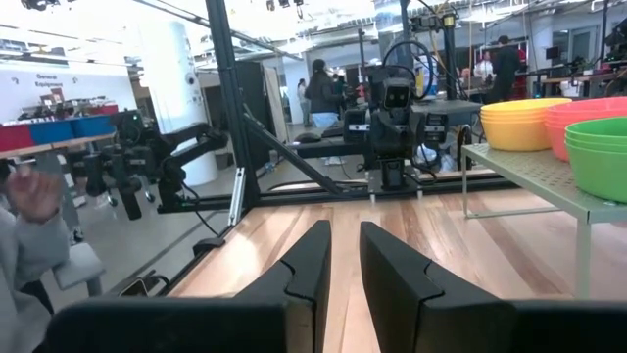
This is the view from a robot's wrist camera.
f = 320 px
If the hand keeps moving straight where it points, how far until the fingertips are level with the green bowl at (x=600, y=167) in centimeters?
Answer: 15.6 cm
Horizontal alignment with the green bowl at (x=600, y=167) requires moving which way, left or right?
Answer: Right
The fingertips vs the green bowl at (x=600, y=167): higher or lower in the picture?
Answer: Lower
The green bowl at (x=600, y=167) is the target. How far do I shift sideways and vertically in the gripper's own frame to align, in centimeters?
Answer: Right 22.8 cm, down 2.7 cm
